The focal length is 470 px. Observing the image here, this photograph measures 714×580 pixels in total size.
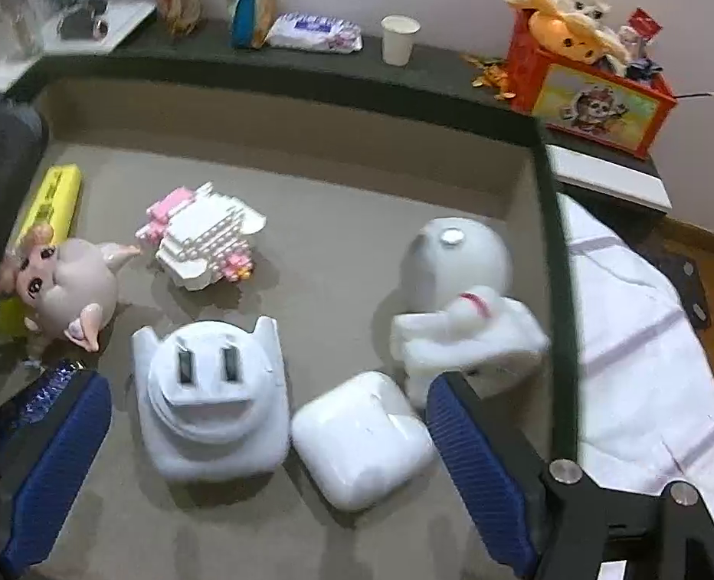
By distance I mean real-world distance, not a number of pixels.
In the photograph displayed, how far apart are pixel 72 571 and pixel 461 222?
194 millimetres

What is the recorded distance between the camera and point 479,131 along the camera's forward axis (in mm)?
219

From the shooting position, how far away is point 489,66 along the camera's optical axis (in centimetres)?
93.6

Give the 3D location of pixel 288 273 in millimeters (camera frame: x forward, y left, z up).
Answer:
(209, 30, 7)

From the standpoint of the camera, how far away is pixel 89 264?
0.498 ft

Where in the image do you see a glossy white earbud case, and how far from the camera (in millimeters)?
(364, 438), 153 millimeters

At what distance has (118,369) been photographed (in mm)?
172

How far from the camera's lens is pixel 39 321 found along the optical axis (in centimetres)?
14.6

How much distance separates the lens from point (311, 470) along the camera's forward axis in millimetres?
153

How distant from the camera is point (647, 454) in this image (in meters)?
0.18

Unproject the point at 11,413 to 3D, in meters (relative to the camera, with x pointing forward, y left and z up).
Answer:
(0.139, 0.127, -0.050)

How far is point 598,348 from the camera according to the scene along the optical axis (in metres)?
0.21

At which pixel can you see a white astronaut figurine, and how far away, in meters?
(460, 300), 0.152 meters

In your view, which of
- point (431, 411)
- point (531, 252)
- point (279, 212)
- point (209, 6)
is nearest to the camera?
point (431, 411)

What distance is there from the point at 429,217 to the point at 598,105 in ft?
2.45

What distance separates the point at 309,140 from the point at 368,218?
0.05 metres

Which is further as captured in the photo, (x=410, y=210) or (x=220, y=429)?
(x=410, y=210)

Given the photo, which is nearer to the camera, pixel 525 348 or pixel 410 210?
pixel 525 348

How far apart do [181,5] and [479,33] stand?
25.88 inches

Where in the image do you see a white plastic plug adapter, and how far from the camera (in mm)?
(208, 404), 121 mm
